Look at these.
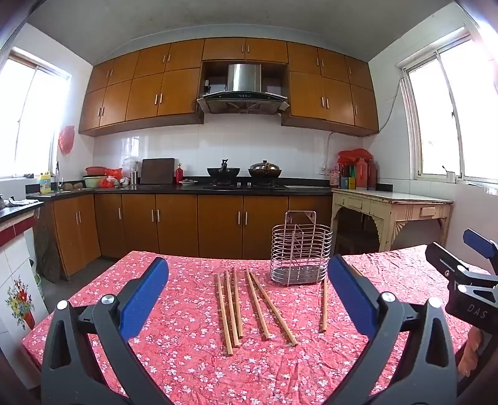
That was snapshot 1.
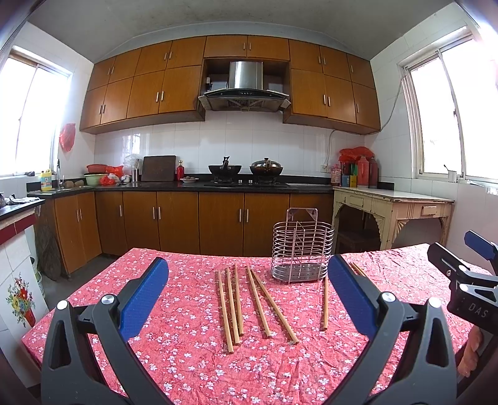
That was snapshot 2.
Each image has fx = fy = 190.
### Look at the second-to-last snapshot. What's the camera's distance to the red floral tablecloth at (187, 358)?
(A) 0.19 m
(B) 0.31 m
A

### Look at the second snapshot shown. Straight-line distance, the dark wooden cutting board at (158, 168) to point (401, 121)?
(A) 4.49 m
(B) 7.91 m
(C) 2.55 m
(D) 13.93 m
C

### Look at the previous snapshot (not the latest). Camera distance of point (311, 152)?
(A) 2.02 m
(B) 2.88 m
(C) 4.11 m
A

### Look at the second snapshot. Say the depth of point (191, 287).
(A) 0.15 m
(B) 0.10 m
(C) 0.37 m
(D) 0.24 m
C

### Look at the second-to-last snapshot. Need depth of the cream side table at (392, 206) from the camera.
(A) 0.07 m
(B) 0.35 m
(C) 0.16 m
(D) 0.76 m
D

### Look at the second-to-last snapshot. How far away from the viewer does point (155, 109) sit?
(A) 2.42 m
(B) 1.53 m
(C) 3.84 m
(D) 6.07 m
B

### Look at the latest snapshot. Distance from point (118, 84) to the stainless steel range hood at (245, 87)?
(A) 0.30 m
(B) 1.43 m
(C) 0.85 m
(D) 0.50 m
B

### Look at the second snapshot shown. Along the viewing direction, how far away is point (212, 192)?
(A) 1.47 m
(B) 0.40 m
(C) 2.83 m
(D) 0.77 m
A

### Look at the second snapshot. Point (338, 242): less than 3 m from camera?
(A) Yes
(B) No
A

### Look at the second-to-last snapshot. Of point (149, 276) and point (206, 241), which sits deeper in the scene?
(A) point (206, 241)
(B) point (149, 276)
A

